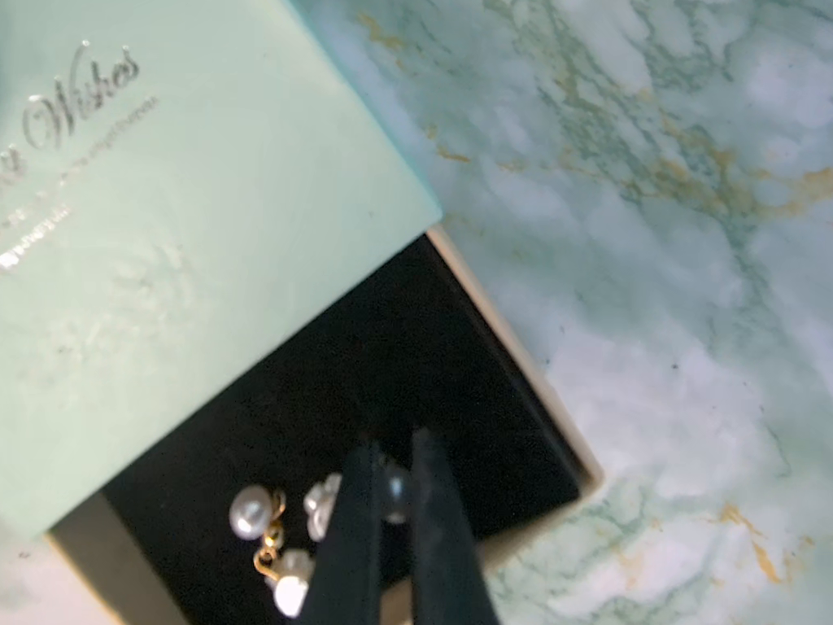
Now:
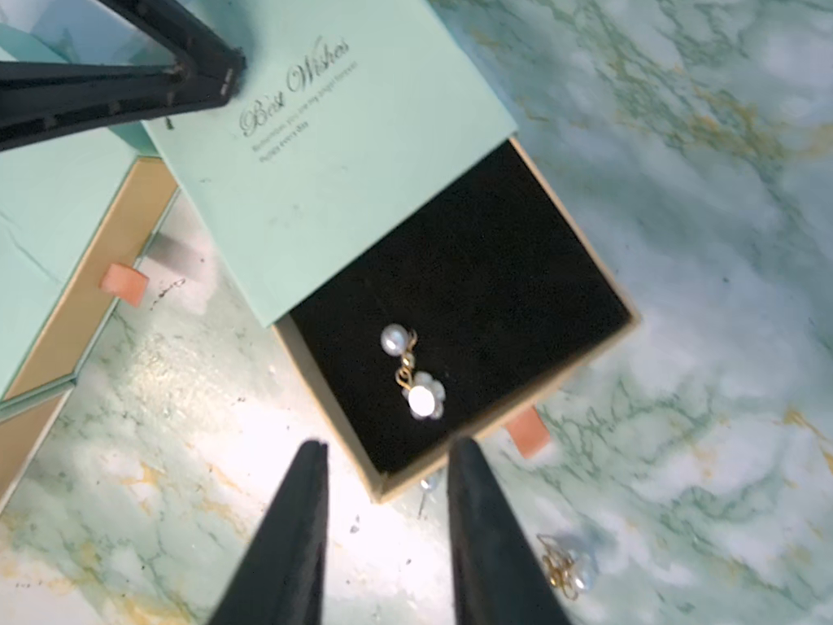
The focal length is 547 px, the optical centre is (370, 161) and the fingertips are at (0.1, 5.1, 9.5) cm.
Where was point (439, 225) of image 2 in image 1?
[316, 350]
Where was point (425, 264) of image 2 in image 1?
[295, 399]
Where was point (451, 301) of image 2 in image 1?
[332, 450]
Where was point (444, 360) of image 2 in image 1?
[325, 526]
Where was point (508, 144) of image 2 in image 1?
[423, 239]
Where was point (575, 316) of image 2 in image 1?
[507, 485]
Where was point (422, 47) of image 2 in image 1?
[276, 76]
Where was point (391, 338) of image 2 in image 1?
[244, 515]
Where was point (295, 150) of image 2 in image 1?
[53, 252]
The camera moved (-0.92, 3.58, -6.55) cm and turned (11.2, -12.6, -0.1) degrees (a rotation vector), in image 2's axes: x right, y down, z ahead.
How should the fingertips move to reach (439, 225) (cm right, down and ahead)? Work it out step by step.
Match in image 1: (316, 350)
Lens distortion: small
Without the rotation = (316, 350) rotated by (-11.2, 12.6, 0.1) degrees = (437, 481)
Disparity in y = 481 - 225 = 256 px
Pixels from centre = 481 - 161 = 320 px
Depth = (focal length * move down - pixels from centre * move ahead) / disparity = (547 * 3.58 - 320 * (-6.55)) / 256 = (1958.26 - (-2096)) / 256 = 4054.26 / 256 = 15.8 cm
Right of the camera = (x - centre x) * depth / focal length = (439 - 370) * 15.8 / 547 = 2.0 cm
Down from the camera = (y - centre y) * depth / focal length = (225 - 161) * 15.8 / 547 = 1.8 cm
From the fingertips = (right, down, depth) - fingertips = (2.0, 1.8, 15.8) - (0.1, 5.1, 9.5) = (1.9, -3.3, 6.3) cm
Between the fingers? no
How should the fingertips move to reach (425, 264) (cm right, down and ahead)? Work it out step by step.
Match in image 1: (295, 399)
Lens distortion: small
Without the rotation = (295, 399) rotated by (-11.2, 12.6, 0.1) degrees = (414, 538)
Disparity in y = 538 - 264 = 274 px
Pixels from centre = 538 - 161 = 377 px
Depth = (focal length * move down - pixels from centre * move ahead) / disparity = (547 * 3.58 - 377 * (-6.55)) / 274 = (1958.26 - (-2469.35)) / 274 = 4427.61 / 274 = 16.2 cm
Right of the camera ~ 1.6 cm
Down from the camera ~ 2.8 cm
From the fingertips = (right, down, depth) - fingertips = (1.6, 2.8, 16.2) - (0.1, 5.1, 9.5) = (1.5, -2.3, 6.7) cm
Between the fingers? no
